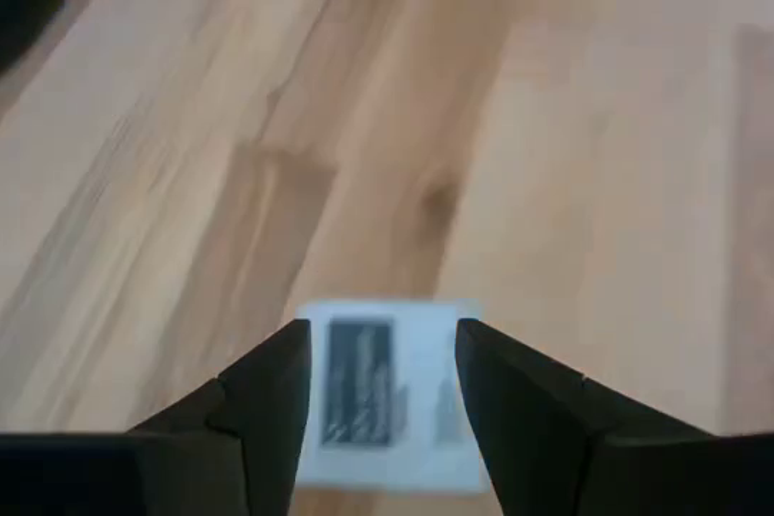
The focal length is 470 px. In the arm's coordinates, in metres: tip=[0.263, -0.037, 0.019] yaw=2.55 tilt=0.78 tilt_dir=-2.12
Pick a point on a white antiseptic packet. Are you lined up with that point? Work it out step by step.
White antiseptic packet: pixel (390, 439)
Where the gripper would land, going straight down: (382, 373)
Offset right in the image ≈ 0.001 m
Offset up in the image ≈ -0.018 m
Image right, in the arm's axes = (cos(yaw), sin(yaw)) = (cos(2.55), sin(2.55)) = (-0.830, 0.558)
Image up, in the arm's axes = (-sin(yaw), cos(yaw)) = (-0.558, -0.830)
Move = offset right × image right + offset up × image up = 0.001 × (-0.830, 0.558) + (-0.018) × (-0.558, -0.830) = (0.009, 0.015) m
Target = tip + move = (0.263, -0.037) + (0.009, 0.015) = (0.272, -0.022) m
Distance to move = √(0.009² + 0.015²) = 0.017 m
Lined up (within 0.02 m)? 0.017 < 0.02, so yes
